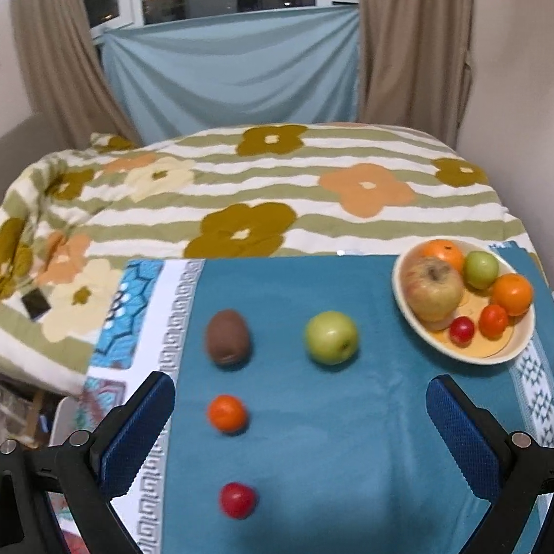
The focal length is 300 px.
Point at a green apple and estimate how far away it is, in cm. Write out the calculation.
Position in the image: (332, 337)
Edges: (305, 344), (358, 331)
Apparent size = √((358 − 305)² + (344 − 331)²) = 55 px
Real size ≈ 5.3 cm
Depth = focal length × real size ÷ apparent size = 300 × 5.3 ÷ 55 = 28.9 cm
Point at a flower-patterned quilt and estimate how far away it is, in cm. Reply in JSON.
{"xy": [256, 206], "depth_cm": 79.1}
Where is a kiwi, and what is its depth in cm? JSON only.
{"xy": [227, 336], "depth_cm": 29.7}
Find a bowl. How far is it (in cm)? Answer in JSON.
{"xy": [526, 332], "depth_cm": 28.8}
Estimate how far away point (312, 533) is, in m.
0.200
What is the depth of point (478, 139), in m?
1.068
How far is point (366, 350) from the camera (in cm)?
32.1
